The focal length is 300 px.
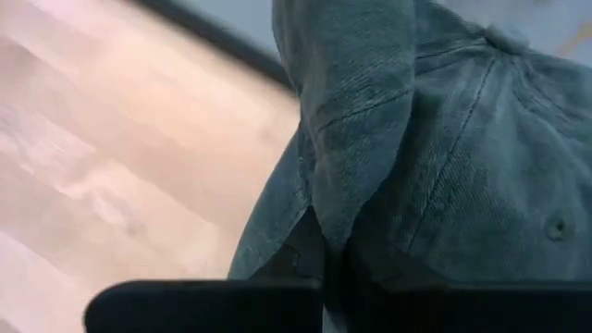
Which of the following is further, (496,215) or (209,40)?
(209,40)

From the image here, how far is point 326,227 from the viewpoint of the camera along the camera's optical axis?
0.276 ft

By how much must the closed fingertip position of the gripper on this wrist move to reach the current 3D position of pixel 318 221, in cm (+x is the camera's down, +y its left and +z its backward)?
(-0.3, 0.4, 2.2)

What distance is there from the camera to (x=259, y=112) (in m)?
0.312

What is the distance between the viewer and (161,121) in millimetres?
295

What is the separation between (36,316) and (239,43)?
0.992ft

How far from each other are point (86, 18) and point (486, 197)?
410 mm

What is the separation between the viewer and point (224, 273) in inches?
10.00

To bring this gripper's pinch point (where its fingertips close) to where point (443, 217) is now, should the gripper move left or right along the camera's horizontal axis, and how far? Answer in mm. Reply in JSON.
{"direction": "right", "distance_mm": 40}

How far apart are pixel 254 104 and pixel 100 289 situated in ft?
0.703

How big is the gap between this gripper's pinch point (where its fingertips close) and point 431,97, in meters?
0.063

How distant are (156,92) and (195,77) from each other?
4.3 cm

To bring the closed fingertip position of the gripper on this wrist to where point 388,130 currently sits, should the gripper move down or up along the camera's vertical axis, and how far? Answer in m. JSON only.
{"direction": "up", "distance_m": 0.029}

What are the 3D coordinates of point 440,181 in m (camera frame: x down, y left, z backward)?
(0.005, -0.050, -0.105)

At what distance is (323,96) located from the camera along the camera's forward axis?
0.086 meters

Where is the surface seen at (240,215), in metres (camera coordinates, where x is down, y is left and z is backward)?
(0.043, 0.052, -0.273)

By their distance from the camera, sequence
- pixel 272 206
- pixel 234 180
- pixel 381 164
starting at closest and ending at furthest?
1. pixel 381 164
2. pixel 272 206
3. pixel 234 180

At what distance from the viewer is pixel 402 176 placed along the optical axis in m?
0.106

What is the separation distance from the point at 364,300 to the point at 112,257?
25.1 cm

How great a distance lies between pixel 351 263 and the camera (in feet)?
0.250

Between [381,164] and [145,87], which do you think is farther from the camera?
[145,87]

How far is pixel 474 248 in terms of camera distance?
0.335 ft

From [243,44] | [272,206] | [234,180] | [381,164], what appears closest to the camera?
[381,164]

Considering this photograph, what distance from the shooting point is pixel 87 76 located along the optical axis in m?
0.302

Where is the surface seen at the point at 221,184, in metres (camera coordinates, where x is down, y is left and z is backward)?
(0.015, 0.071, -0.280)

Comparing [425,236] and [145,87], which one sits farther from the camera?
[145,87]

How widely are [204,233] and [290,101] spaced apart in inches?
6.30
